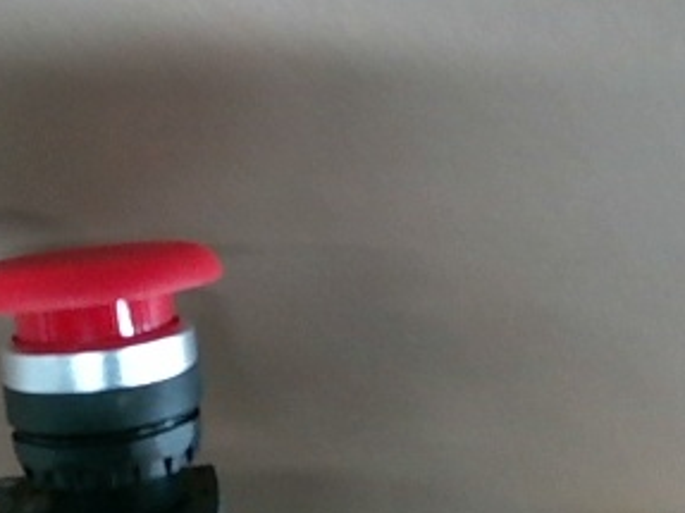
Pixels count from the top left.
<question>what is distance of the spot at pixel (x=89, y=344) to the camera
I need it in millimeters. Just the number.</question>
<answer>128</answer>
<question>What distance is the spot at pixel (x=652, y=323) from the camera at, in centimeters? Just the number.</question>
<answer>18.4</answer>
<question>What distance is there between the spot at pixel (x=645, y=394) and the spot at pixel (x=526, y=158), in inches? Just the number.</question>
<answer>2.1</answer>
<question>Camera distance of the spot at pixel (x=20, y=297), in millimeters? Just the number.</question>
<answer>127</answer>
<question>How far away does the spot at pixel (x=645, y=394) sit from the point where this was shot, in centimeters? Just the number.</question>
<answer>18.8</answer>
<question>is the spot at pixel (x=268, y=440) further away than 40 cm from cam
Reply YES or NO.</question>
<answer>NO.</answer>
